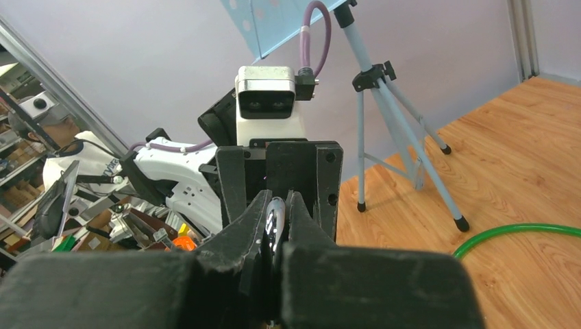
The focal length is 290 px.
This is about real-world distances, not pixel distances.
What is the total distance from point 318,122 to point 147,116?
0.437 metres

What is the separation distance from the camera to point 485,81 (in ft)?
2.578

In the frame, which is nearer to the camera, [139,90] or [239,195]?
[239,195]

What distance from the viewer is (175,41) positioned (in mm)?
663

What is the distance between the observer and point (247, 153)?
22.5 centimetres

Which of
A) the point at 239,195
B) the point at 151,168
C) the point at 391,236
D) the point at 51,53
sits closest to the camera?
the point at 239,195

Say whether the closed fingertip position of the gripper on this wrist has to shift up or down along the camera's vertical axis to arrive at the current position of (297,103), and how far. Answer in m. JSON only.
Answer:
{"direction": "up", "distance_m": 0.067}

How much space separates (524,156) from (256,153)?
60.7cm

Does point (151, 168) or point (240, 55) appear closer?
point (151, 168)

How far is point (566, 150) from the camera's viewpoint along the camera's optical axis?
1.781ft

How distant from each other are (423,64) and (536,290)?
55.1cm

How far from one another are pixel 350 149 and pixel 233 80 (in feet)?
1.213

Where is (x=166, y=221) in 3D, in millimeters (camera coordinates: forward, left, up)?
(1177, 488, -237)

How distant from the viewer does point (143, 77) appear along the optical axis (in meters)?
0.691

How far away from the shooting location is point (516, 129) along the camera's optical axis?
643 mm

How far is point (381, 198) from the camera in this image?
70.0cm

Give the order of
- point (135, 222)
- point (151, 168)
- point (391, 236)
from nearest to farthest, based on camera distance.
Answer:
point (151, 168) → point (391, 236) → point (135, 222)

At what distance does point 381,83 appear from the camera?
0.489 metres

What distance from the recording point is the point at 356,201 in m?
0.735

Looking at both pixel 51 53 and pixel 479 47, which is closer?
pixel 51 53

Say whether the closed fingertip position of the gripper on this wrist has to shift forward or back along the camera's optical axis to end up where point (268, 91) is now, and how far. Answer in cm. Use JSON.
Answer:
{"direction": "forward", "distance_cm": 6.3}

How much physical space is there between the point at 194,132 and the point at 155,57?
19.8 centimetres

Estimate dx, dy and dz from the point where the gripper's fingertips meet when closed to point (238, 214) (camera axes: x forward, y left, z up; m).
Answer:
(0.067, 0.030, -0.020)

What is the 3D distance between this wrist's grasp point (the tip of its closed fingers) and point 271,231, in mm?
53

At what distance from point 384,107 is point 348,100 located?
0.839 ft

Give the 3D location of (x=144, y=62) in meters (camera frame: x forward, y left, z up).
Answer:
(0.677, 0.332, 0.233)

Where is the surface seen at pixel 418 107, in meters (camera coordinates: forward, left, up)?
(0.803, -0.359, 0.152)
